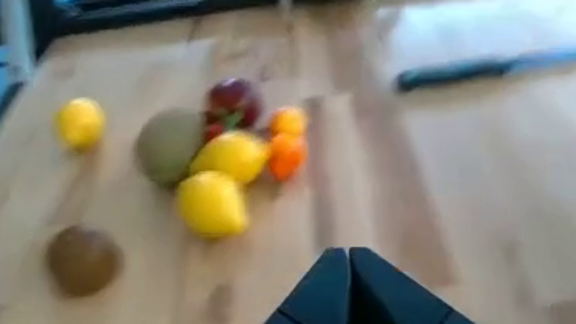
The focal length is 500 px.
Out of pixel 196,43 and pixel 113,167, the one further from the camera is pixel 196,43.
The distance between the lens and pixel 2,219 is 410mm.
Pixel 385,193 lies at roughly 371mm from the camera.
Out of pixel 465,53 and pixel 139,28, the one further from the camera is pixel 139,28.
